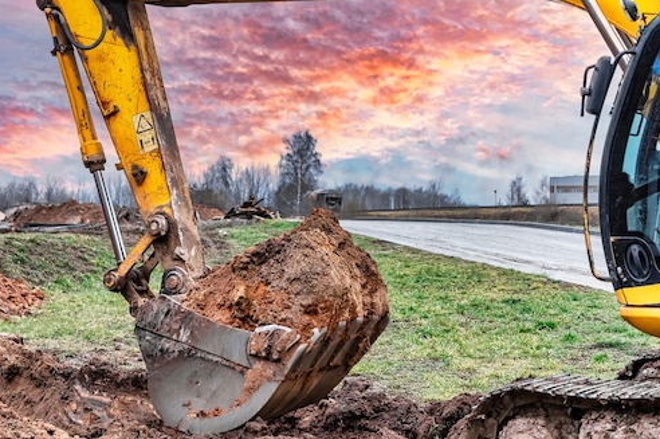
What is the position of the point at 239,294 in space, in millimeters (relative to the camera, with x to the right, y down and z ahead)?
(-600, 497, 5771)

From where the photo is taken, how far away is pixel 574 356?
31.7ft

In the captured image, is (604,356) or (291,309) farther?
(604,356)

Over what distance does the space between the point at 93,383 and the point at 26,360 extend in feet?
2.17

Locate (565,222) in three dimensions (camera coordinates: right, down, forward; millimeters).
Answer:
(9118, 100, 34290)

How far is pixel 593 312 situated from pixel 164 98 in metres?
7.92

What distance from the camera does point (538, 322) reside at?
38.5 feet

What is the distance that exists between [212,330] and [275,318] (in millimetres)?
420

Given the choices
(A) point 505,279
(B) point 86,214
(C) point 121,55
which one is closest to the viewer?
(C) point 121,55

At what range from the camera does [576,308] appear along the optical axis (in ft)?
42.7

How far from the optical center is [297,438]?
5.72 meters

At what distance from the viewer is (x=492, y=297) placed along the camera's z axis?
14.5m

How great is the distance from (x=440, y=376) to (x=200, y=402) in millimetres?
3392

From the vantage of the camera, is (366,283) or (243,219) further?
(243,219)

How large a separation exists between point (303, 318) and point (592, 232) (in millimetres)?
1852

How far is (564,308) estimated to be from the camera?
510 inches

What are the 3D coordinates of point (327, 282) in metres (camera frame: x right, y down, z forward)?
(-0.01, 0.41, 5.70)

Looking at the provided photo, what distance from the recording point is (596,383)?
5080 millimetres

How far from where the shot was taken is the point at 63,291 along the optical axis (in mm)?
15913

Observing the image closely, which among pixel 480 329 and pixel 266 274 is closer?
pixel 266 274

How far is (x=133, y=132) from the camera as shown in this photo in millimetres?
6922

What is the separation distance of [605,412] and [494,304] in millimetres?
9219

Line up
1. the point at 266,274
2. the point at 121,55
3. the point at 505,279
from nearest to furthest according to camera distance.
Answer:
the point at 266,274 → the point at 121,55 → the point at 505,279
